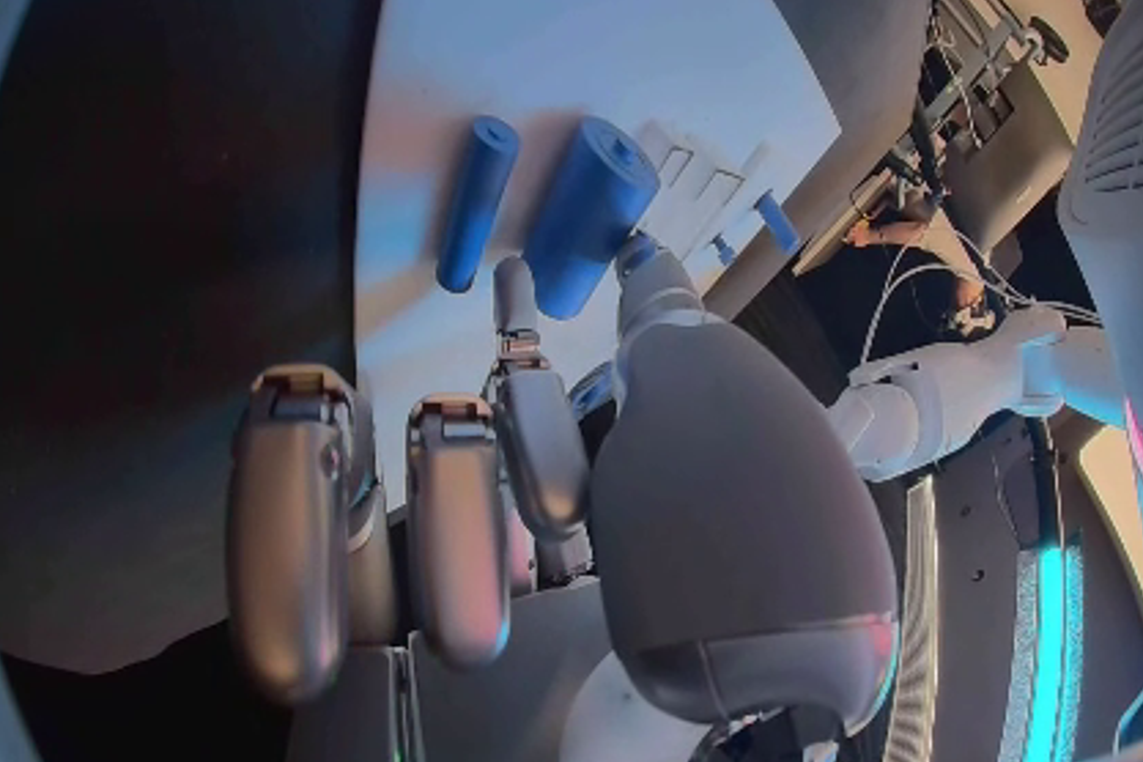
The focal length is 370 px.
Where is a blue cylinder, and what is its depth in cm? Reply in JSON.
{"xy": [494, 149], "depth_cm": 8.9}
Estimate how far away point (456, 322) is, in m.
0.164
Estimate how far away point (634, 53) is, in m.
0.108
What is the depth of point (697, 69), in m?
0.130
